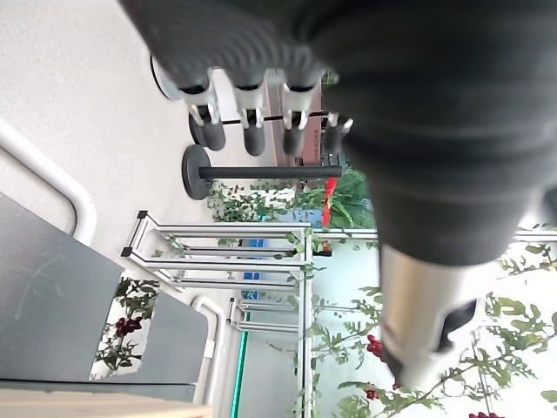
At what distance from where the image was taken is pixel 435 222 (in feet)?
0.23

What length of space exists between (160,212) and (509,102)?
1.42 metres

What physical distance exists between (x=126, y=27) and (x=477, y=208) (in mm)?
1448

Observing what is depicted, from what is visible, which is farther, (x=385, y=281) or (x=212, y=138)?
(x=212, y=138)

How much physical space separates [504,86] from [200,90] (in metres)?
0.12

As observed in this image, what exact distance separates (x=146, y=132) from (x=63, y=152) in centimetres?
46.9

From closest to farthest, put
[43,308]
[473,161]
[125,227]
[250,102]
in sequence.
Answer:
[473,161] < [250,102] < [43,308] < [125,227]

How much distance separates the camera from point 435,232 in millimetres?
71

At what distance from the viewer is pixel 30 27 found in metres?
0.69

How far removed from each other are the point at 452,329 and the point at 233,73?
0.12 metres

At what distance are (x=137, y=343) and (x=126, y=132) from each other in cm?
96.4

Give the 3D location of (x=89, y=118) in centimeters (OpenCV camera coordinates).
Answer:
(-63.7, -34.7, 88.9)

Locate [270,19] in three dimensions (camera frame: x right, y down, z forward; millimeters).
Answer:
(-4, -55, 72)

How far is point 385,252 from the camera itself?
8.8cm

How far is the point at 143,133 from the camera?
1.19 m

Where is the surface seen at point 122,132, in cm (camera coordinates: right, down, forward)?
(-62.6, -35.6, 105.3)

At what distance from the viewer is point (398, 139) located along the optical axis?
0.209 ft

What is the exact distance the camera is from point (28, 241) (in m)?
0.23

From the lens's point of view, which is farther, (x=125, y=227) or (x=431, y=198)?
(x=125, y=227)

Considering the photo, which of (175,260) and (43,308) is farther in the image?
(175,260)

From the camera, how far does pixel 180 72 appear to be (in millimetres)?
102

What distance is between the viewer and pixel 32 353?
23.5 cm

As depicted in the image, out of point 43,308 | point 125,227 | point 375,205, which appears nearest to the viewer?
point 375,205
